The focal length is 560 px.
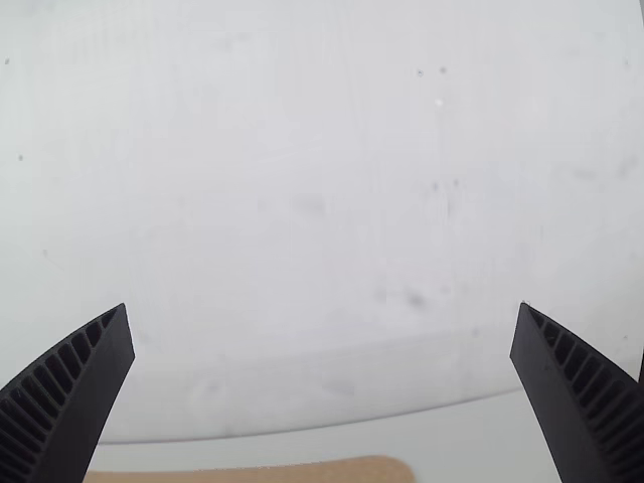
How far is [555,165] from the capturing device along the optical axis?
28.63 inches

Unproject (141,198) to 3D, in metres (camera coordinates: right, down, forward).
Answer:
(-0.262, -0.077, 0.734)

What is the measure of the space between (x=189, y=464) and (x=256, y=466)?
7.2 cm

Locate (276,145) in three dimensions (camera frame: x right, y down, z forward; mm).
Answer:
(-69, -142, 713)

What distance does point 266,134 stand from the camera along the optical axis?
2.321ft

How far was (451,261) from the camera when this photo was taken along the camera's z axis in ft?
2.554

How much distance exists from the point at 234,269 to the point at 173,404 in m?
0.274

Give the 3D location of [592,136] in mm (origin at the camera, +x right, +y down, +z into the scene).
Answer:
(385, -172, 710)

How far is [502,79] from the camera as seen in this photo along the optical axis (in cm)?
68.4

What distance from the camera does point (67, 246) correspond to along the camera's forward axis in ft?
2.486

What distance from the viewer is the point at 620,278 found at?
0.796 meters

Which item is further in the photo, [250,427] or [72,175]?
[250,427]

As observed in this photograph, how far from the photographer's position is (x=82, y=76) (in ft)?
2.195

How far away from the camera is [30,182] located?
721 mm

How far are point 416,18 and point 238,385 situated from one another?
1.991 ft

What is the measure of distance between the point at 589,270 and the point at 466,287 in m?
0.211

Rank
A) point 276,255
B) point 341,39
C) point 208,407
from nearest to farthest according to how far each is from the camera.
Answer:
point 341,39
point 276,255
point 208,407

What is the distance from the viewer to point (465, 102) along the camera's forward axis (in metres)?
0.696

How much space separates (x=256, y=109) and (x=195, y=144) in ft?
0.308

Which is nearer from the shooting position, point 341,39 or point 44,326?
point 341,39

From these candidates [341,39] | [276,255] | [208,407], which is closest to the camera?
[341,39]

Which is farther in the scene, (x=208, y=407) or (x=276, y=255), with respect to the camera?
(x=208, y=407)

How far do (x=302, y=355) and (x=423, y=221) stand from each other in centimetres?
27.1
